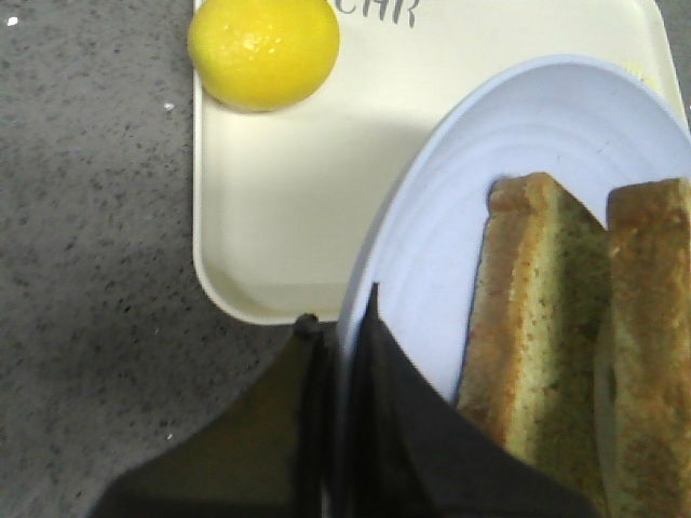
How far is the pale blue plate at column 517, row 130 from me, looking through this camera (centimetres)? roughly 18.1 centimetres
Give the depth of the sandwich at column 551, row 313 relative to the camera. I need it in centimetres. roughly 16.7 centimetres
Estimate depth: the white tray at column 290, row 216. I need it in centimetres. roughly 26.9 centimetres
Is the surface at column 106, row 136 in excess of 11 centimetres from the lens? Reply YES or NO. YES
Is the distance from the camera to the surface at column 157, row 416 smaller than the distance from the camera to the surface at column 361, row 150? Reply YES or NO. YES
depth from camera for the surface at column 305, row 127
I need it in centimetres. roughly 28.4 centimetres
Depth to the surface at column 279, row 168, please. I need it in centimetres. roughly 27.2 centimetres
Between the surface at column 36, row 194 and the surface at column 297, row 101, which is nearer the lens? the surface at column 36, row 194
